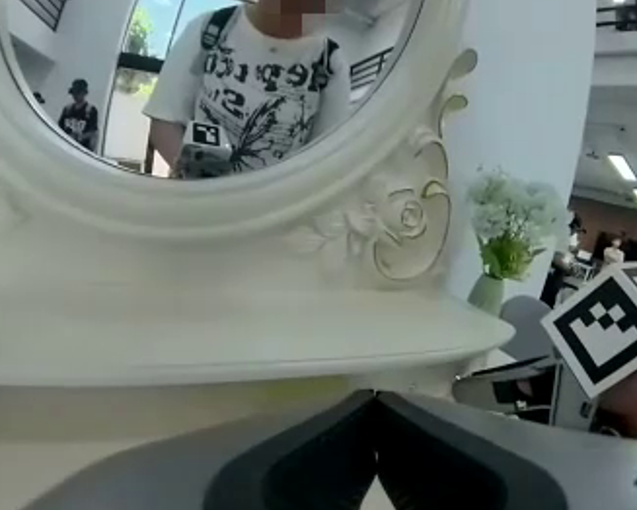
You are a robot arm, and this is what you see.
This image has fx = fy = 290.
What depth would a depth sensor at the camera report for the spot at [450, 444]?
around 61 mm
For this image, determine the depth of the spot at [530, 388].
around 191 mm
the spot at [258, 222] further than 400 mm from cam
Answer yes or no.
no
